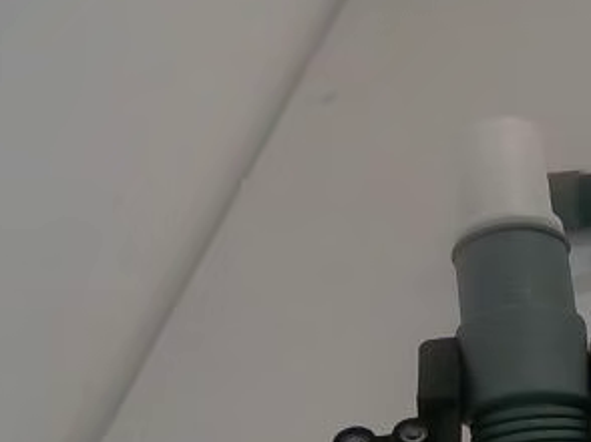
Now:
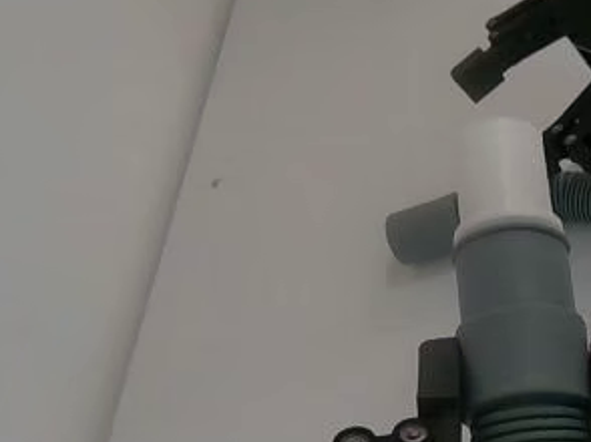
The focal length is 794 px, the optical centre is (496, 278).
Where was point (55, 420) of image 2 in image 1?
[124, 299]
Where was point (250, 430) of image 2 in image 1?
[314, 360]
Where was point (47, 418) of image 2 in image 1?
[117, 295]
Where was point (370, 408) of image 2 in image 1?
hidden
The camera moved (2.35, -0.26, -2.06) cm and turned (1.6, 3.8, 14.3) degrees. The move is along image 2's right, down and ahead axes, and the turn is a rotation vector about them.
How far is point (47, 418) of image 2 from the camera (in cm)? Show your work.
Same point in image 1: (117, 295)
Lens distortion: too large to triangulate
Estimated depth ≈ 40.4 cm
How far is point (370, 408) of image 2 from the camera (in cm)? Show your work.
Same point in image 1: hidden, so can't triangulate
Estimated depth ≈ 35.7 cm
